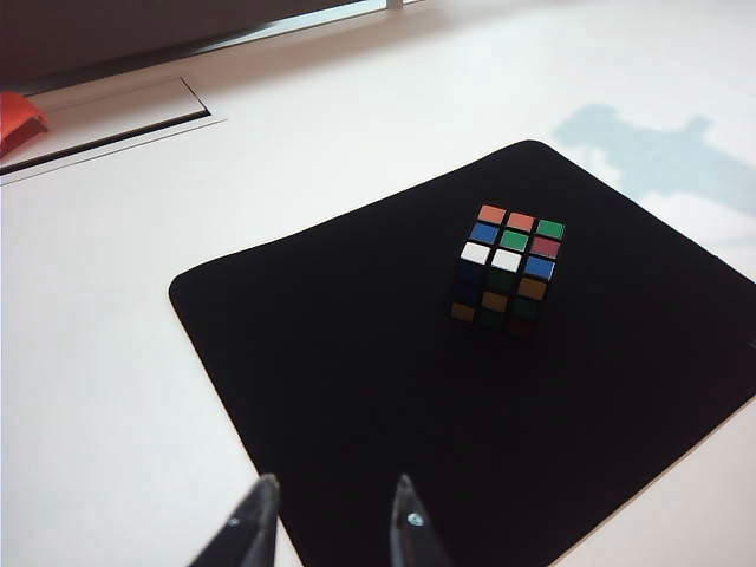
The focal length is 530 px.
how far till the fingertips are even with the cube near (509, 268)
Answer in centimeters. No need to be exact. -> About 23 cm
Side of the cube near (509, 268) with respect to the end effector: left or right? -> Right
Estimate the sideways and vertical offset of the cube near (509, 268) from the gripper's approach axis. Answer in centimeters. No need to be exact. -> 8 cm right / 7 cm down
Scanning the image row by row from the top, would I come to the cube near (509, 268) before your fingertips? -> Yes
